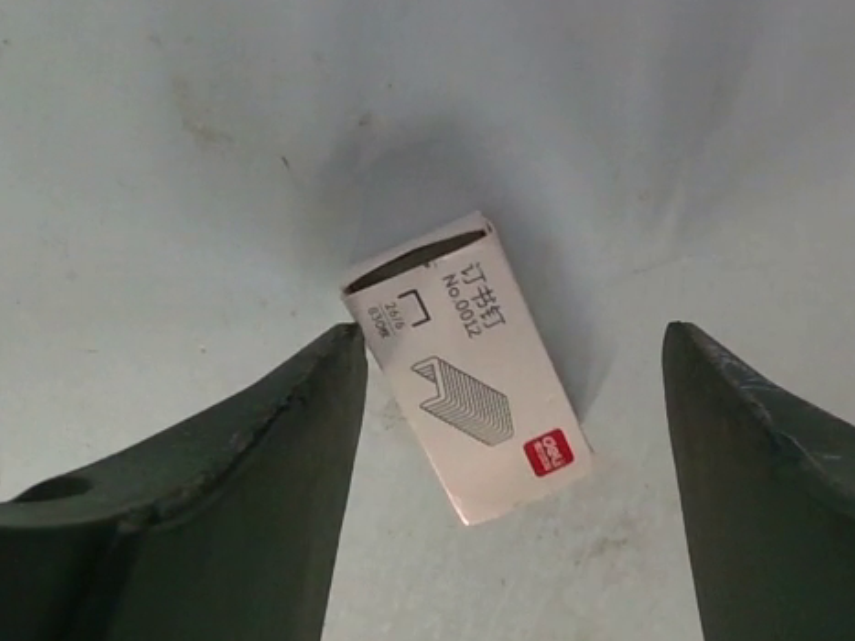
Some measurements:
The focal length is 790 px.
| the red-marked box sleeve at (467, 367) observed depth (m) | 0.15 |
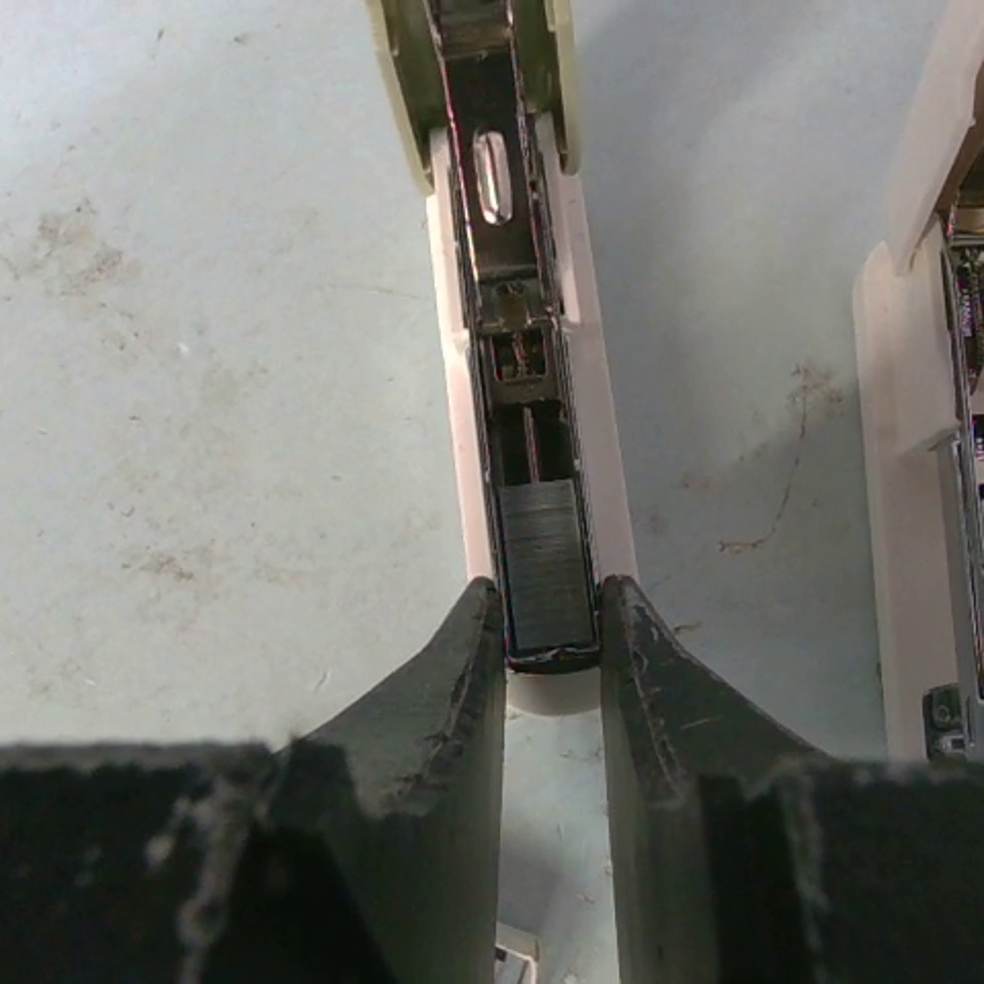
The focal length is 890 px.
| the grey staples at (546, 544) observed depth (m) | 0.14 |
